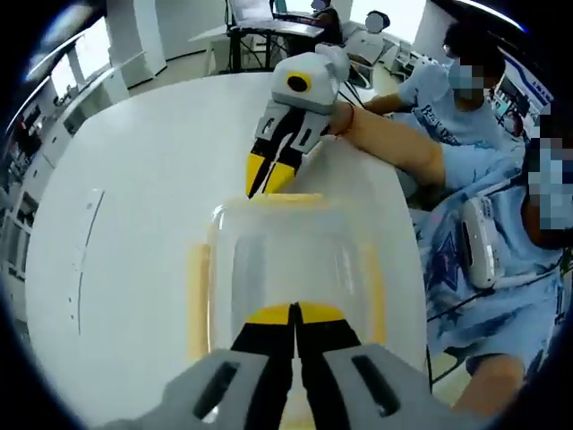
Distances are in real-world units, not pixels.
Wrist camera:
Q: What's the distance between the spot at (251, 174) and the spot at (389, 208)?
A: The distance is about 8.1 inches.
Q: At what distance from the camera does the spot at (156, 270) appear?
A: The camera is 7.5 inches from the spot at (156, 270).
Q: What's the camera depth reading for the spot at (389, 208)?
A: Roughly 10.2 inches from the viewpoint.
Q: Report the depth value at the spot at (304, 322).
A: About 3.1 inches.
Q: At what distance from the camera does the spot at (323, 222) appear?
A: Close to 9.4 inches.
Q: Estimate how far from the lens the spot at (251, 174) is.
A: Depth: 7.9 inches.
